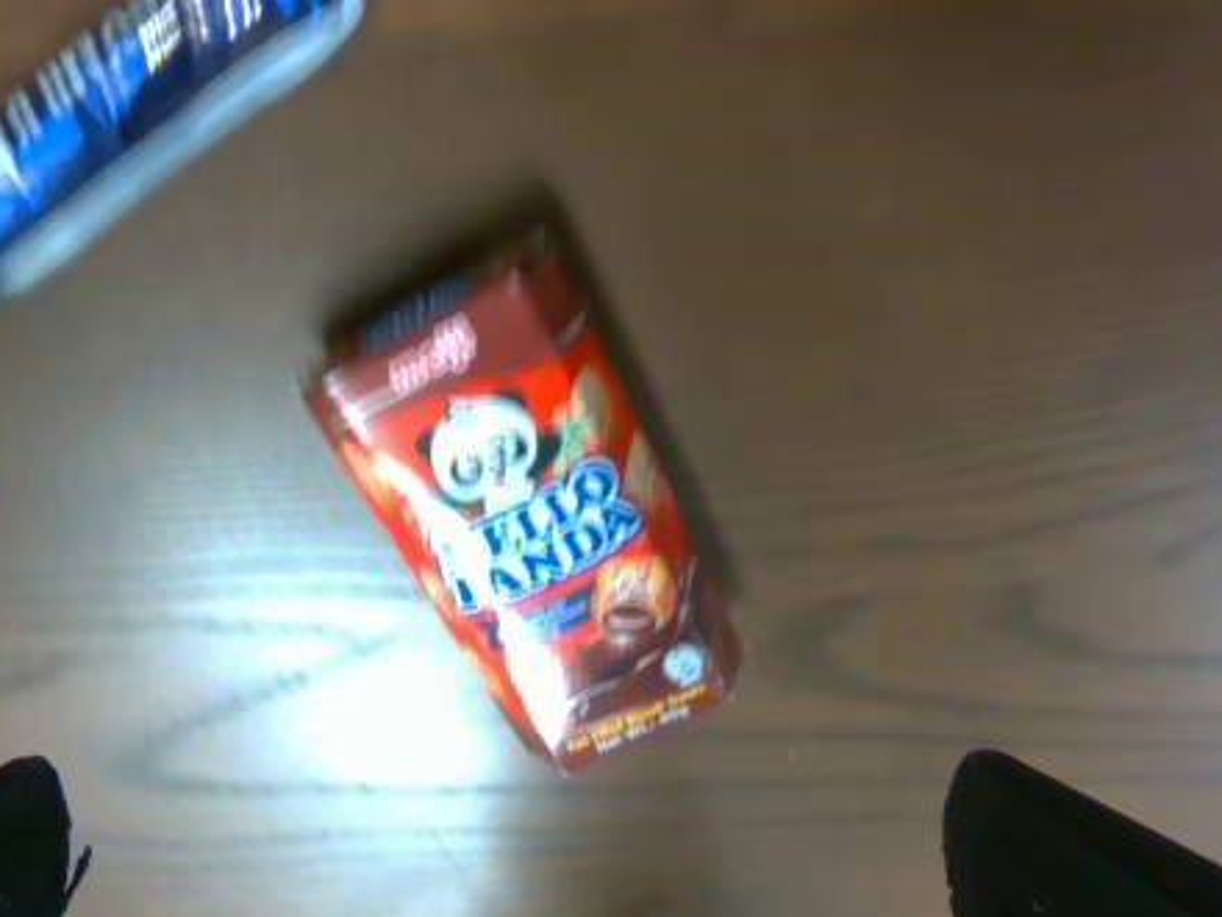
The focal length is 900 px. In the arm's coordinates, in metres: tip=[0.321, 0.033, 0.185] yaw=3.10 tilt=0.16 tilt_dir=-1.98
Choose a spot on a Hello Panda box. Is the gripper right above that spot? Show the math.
Hello Panda box: pixel (473, 407)
Spot straight below the gripper: (462, 464)
Offset right in the picture ≈ 0.002 m
Offset up in the picture ≈ 0.016 m
Picture right, in the arm's axes = (cos(yaw), sin(yaw)) = (cos(3.10), sin(3.10)) = (-0.999, 0.042)
Picture up, in the arm's axes = (-sin(yaw), cos(yaw)) = (-0.042, -0.999)
Move = offset right × picture right + offset up × picture up = 0.002 × (-0.999, 0.042) + 0.016 × (-0.042, -0.999) = (-0.003, -0.016) m
Target = tip + move = (0.321, 0.033) + (-0.003, -0.016) = (0.318, 0.017) m
Length of the move = √((-0.003)² + (-0.016)²) = 0.016 m
Lined up (within 0.02 m)? 0.016 < 0.02, so yes
